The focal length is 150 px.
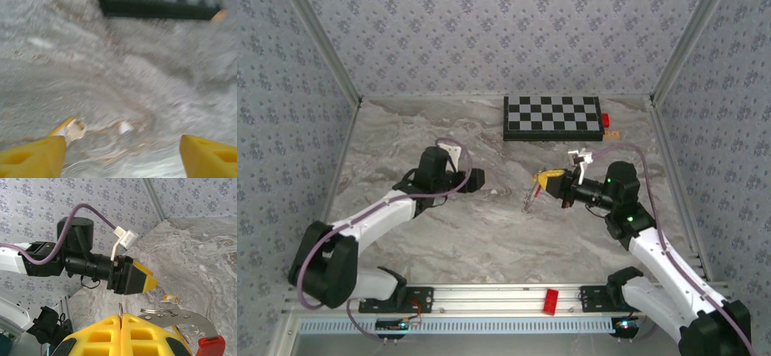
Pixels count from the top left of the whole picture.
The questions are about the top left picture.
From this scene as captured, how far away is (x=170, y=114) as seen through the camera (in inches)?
10.34

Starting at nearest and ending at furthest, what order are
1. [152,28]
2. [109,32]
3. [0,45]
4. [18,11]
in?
[0,45]
[18,11]
[109,32]
[152,28]

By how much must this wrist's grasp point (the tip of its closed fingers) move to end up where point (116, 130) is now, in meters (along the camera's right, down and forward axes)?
(-0.007, 0.025, 0.123)

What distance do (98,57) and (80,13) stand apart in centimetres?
9.2

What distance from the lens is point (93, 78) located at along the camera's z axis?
22.9 centimetres

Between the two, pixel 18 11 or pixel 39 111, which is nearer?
pixel 39 111

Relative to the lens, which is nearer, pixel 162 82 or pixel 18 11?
pixel 18 11

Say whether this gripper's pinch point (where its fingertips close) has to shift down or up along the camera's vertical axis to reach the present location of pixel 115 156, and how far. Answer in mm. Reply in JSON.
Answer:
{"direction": "down", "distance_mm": 58}

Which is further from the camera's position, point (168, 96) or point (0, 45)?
point (168, 96)

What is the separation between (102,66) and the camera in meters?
0.242

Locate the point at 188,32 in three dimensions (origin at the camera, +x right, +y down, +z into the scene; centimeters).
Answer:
(17.6, -14.5, 37.1)

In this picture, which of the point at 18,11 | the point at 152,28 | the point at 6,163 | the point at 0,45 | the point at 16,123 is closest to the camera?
the point at 6,163

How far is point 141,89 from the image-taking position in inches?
10.09

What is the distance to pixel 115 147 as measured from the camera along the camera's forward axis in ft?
0.676

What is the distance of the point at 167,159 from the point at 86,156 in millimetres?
130

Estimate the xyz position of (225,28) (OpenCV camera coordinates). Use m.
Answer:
(0.336, -0.192, 0.457)

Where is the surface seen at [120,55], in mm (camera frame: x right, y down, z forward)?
(1, -61, 264)

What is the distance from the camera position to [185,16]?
37.4 centimetres

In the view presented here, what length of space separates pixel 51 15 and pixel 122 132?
221 millimetres

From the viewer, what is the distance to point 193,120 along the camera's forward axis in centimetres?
27.8

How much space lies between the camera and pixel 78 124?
0.646 feet

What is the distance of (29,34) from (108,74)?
0.133m

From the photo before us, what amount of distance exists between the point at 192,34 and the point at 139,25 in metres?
0.161

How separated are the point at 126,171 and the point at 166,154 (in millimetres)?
74

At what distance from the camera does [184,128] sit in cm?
26.5

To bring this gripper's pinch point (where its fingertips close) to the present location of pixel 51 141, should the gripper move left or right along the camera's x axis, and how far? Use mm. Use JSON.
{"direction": "left", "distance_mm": 40}

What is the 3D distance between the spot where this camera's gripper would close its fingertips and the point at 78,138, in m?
0.118
